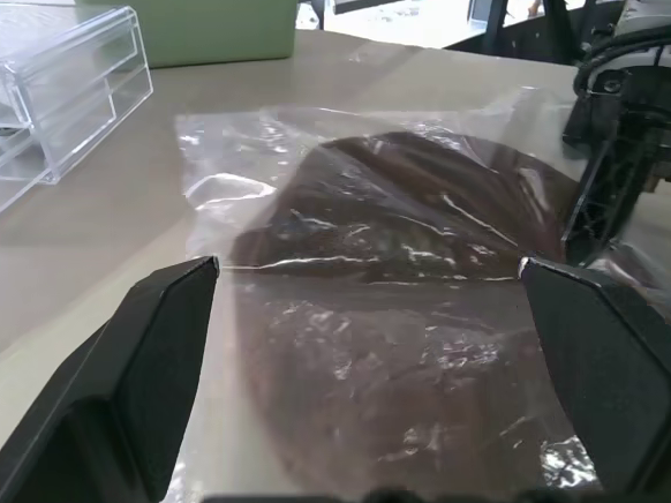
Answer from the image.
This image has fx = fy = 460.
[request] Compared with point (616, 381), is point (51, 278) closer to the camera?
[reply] No.
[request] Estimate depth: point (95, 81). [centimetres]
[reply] 36.5
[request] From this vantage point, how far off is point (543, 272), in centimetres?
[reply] 9.4
